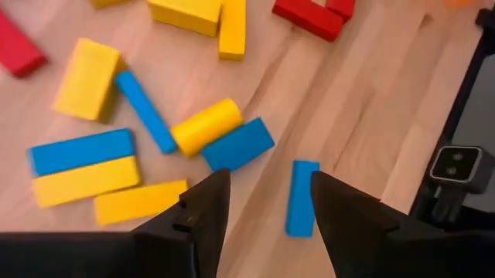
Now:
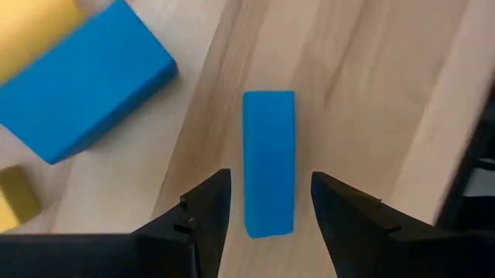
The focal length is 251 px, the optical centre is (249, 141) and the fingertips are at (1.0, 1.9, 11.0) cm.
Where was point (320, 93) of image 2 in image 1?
[331, 166]
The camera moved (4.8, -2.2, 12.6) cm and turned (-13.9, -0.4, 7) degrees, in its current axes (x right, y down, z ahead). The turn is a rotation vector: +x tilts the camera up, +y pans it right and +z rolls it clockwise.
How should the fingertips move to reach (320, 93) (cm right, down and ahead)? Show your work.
Same point in image 1: (331, 166)
Lens distortion: small, but the point shifts too little to triangulate reliably
Depth ~ 14.1 cm
Right of the camera = (x - centre x) * depth / focal length = (320 - 249) * 14.1 / 251 = 4.0 cm
Down from the camera = (y - centre y) * depth / focal length = (93 - 141) * 14.1 / 251 = -2.7 cm
Offset = (right, down, depth) - fingertips = (4.0, -2.7, 14.1) - (1.0, 1.9, 11.0) = (3.0, -4.6, 3.1) cm
Between the fingers? no
